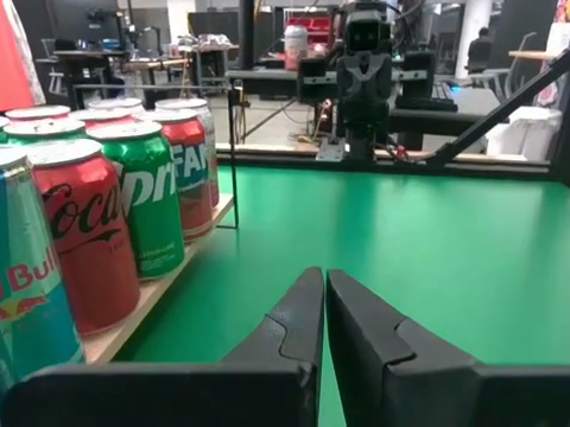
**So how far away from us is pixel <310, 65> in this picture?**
Around 0.541 metres

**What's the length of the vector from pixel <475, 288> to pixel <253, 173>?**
Around 0.440 metres

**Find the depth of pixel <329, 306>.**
Around 0.091 metres

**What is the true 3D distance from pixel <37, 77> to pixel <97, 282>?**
Around 5.558 metres

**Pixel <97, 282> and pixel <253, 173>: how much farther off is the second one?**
Around 0.470 metres

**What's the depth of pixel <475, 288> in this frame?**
Around 0.381 metres

